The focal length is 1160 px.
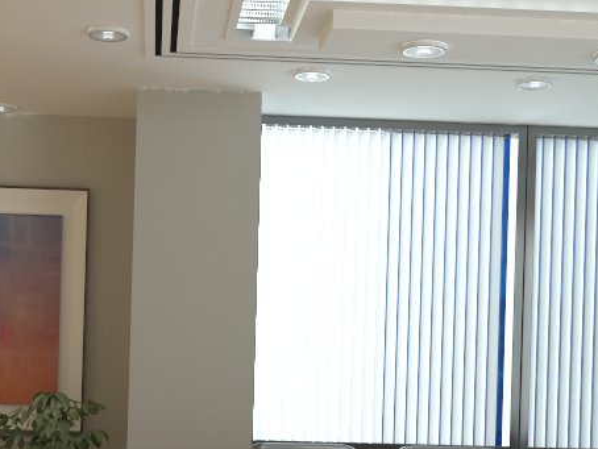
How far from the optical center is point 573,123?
8356 mm

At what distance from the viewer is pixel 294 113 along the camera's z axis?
26.8 ft

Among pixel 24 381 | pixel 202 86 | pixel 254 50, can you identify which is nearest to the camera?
pixel 254 50

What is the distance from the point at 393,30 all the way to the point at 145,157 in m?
2.38

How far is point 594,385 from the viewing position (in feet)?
27.5

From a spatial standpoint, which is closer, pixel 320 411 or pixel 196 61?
pixel 196 61

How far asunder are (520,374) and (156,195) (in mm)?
2881

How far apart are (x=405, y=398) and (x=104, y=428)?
2.14 metres

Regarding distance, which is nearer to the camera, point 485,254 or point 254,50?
point 254,50

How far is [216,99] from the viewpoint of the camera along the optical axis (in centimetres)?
752

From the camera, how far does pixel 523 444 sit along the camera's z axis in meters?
8.17

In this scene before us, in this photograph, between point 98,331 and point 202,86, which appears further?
point 98,331

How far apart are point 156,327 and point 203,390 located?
50 centimetres

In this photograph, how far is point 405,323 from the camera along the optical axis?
8281 mm

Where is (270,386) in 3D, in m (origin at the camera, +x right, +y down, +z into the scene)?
(-0.20, 1.13, 8.09)

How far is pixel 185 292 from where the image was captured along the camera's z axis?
24.1 ft

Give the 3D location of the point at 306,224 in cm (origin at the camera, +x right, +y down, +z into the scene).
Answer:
(5, 1, 828)

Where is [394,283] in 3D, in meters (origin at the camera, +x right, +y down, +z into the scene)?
(0.67, 0.42, 8.31)

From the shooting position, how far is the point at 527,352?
8.25 meters

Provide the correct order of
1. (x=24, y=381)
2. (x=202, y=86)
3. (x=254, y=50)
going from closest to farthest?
1. (x=254, y=50)
2. (x=202, y=86)
3. (x=24, y=381)

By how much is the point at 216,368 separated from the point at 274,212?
4.58 feet

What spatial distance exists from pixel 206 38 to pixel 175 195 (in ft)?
4.42

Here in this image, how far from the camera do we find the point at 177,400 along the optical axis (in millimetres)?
7262
